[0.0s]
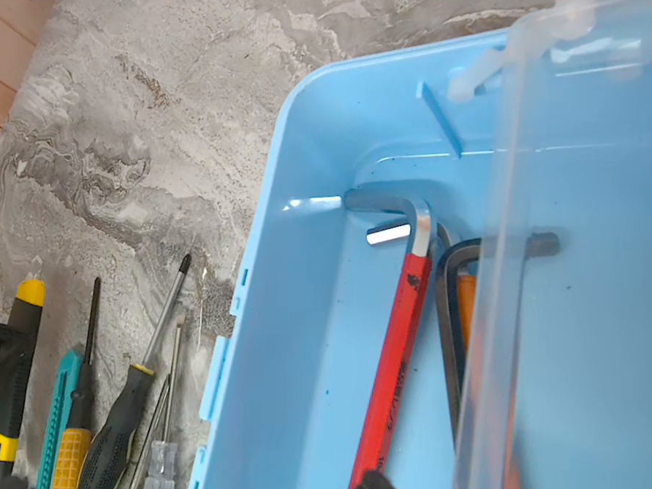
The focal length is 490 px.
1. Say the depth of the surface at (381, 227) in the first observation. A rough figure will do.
26 cm
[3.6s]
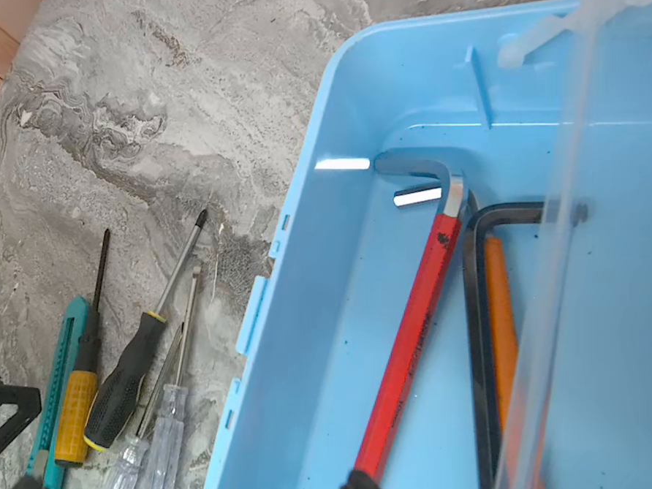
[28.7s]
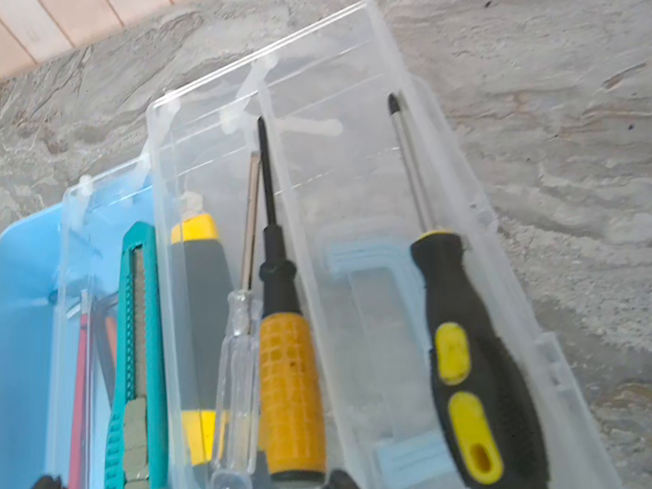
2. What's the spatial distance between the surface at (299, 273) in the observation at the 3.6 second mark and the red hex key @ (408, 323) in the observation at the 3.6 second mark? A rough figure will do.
5 cm
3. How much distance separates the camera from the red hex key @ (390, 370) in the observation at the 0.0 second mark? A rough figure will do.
23 cm
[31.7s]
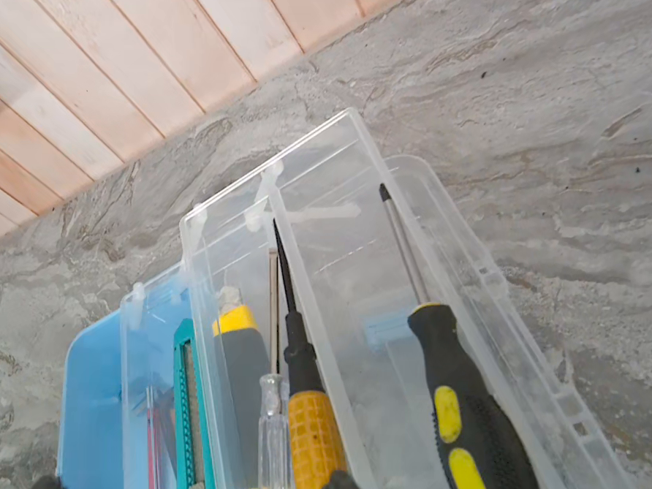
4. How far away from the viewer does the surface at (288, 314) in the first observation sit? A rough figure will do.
23 cm
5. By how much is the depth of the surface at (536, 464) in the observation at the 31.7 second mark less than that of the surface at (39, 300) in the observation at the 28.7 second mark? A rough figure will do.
17 cm
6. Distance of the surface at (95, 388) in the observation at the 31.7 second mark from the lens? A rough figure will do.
40 cm
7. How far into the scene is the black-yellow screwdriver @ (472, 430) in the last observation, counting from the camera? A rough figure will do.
19 cm
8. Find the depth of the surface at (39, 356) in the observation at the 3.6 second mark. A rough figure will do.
35 cm
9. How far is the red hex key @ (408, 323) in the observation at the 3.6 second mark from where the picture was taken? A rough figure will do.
24 cm
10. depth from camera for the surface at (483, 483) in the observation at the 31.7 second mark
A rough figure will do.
18 cm
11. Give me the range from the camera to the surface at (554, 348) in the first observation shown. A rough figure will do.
22 cm
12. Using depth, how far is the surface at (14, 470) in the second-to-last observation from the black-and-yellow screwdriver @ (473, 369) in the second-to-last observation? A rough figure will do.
30 cm
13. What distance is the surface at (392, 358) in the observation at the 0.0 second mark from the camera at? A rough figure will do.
23 cm
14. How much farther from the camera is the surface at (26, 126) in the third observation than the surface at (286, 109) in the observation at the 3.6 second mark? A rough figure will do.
16 cm
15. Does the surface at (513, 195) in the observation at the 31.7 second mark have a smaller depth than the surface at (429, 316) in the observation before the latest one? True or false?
False
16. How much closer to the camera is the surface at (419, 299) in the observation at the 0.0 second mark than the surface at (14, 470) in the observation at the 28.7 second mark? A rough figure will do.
6 cm
